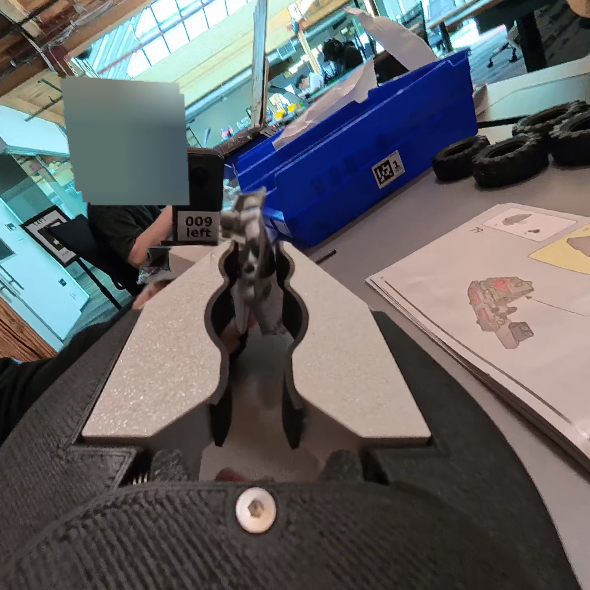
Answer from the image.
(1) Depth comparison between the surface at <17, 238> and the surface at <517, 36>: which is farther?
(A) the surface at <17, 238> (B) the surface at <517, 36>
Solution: (A) the surface at <17, 238>
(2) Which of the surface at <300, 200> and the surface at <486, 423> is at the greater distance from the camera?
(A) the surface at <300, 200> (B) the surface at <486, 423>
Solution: (A) the surface at <300, 200>
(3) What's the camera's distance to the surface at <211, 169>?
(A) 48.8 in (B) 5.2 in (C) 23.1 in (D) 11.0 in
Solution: (D) 11.0 in
